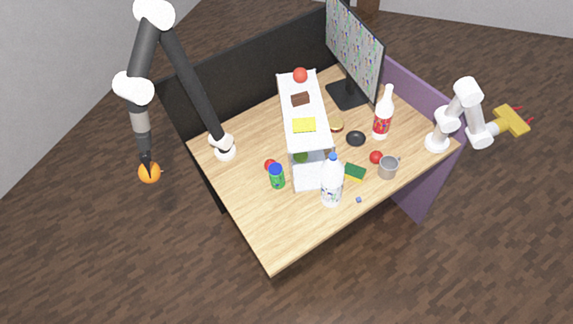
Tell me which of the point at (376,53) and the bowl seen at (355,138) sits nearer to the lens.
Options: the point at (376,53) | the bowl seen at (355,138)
the point at (376,53)

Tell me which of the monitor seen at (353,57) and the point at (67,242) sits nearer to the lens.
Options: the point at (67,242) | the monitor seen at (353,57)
the monitor seen at (353,57)

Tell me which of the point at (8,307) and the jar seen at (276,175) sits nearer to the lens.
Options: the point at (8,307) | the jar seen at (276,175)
the jar seen at (276,175)

